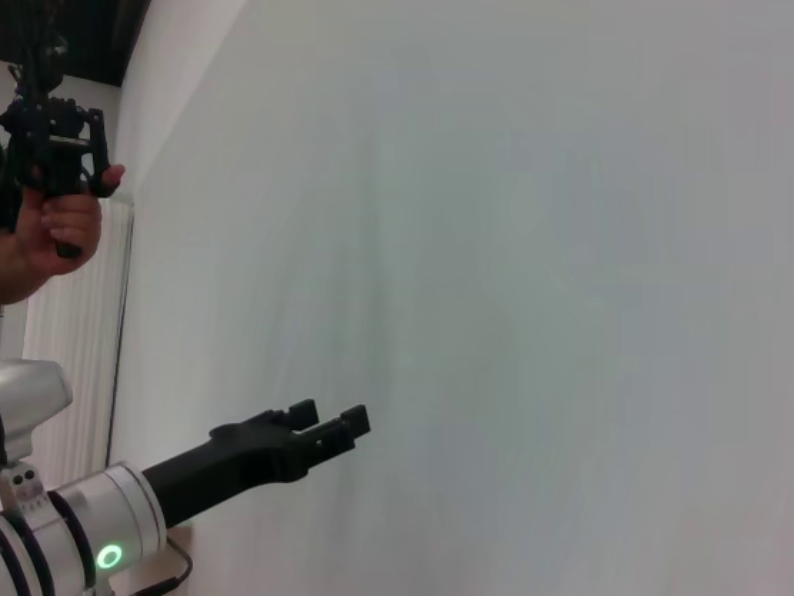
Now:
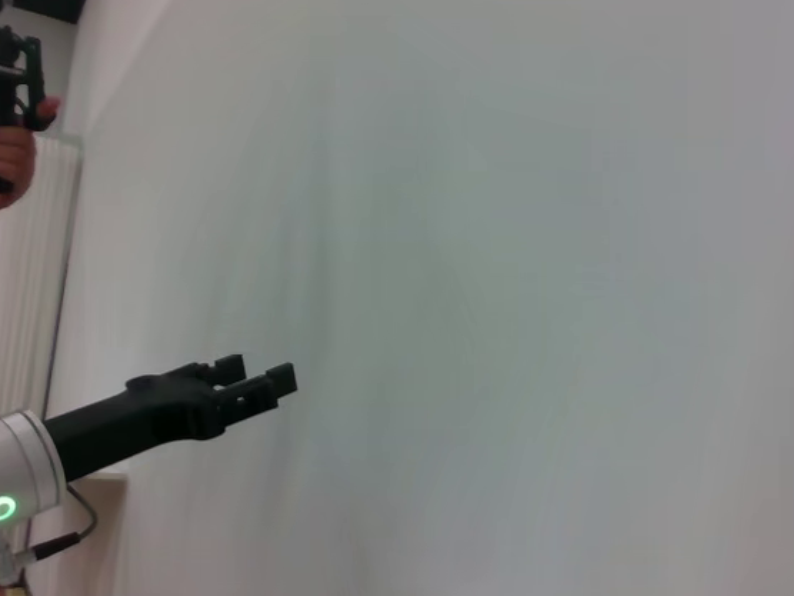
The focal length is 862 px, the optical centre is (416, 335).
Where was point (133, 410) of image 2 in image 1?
[222, 457]
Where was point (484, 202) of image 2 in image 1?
[539, 240]
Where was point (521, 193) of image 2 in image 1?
[575, 230]
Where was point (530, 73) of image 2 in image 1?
[576, 116]
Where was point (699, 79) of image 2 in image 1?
[744, 114]
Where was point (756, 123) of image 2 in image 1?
out of view
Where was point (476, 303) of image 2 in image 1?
[536, 338]
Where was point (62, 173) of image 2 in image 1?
[113, 231]
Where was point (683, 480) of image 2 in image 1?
[757, 501]
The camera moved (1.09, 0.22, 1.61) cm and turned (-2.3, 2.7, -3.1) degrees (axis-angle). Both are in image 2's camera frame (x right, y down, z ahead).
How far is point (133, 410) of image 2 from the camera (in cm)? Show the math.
Same point in image 1: (222, 457)
Lens distortion: small
With the camera's turn undone = (222, 457) rotated by (2.3, -2.7, 3.1) degrees = (174, 411)
Shift in x = 174 - 133 = 41 px
Pixels from centre = 174 - 416 = -242 px
Depth = (focal length * move right - pixels from centre * move ahead) / shift = (862 * 1.09 - (-242) * 1.61) / 41 = (939.58 - (-389.62)) / 41 = 1329.2 / 41 = 32.4 cm
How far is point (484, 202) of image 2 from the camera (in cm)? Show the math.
Same point in image 1: (539, 240)
Lens distortion: small
With the camera's turn undone = (539, 240) rotated by (2.3, -2.7, 3.1) degrees = (504, 211)
Shift in x = 504 - 484 = 20 px
Pixels from centre = 504 - 416 = 88 px
Depth = (focal length * move right - pixels from centre * move ahead) / shift = (862 * 1.09 - 88 * 1.61) / 20 = (939.58 - 141.68) / 20 = 797.9 / 20 = 39.9 cm
